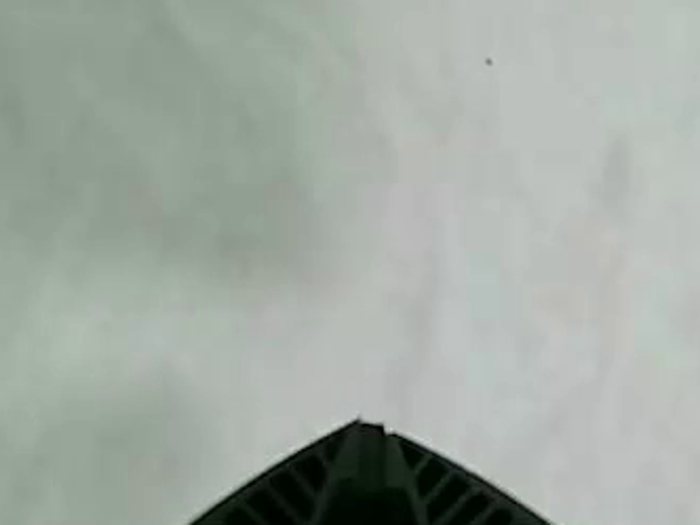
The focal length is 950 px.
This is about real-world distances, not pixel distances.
The vector from the spot at pixel (x=631, y=323) to the spot at pixel (x=378, y=167) has a length of 2 inches.
The range from the camera to the spot at pixel (x=245, y=169) is 6 inches.
The Euclidean distance from the spot at pixel (x=669, y=431) to the spot at pixel (x=45, y=117) measures 4 inches.
The camera's distance to the spot at pixel (x=378, y=167) comes out to 6 inches.
The camera sees the spot at pixel (x=669, y=431) at a depth of 6 inches.
